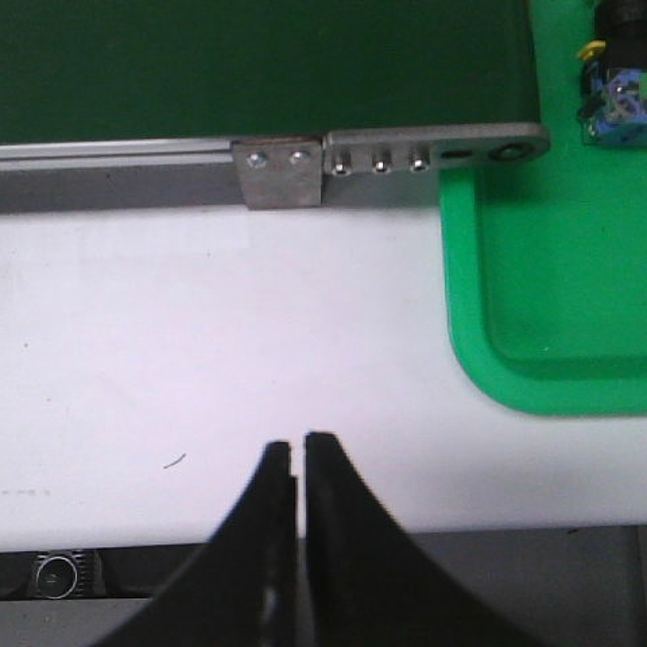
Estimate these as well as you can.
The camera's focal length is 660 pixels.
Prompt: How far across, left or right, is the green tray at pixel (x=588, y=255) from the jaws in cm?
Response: right 12.5 centimetres

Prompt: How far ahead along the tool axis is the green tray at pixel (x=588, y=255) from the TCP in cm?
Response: approx. 18.8 centimetres

